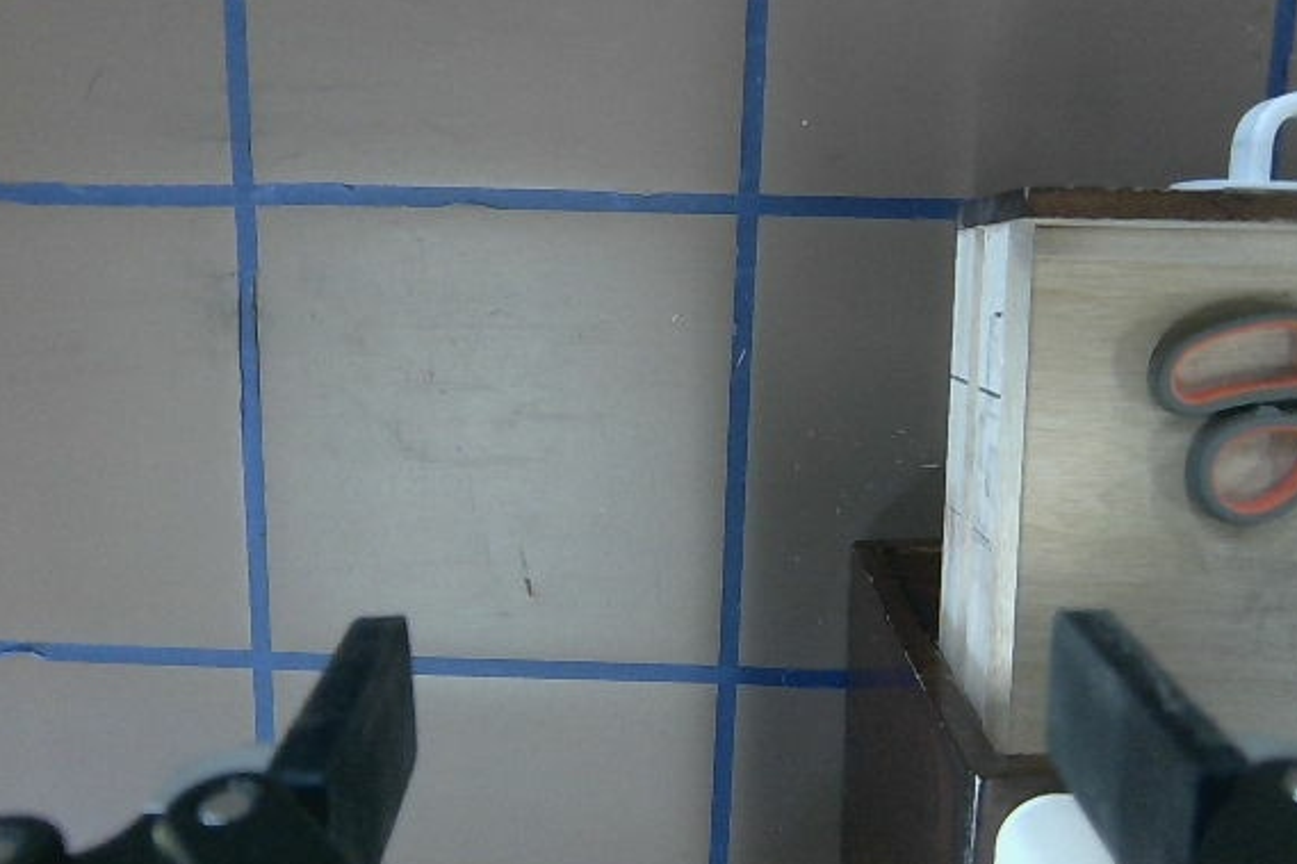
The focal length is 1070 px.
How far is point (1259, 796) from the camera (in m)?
0.096
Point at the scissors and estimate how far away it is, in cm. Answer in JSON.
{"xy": [1277, 379], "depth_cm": 38.8}
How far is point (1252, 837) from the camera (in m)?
0.089
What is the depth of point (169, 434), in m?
0.524
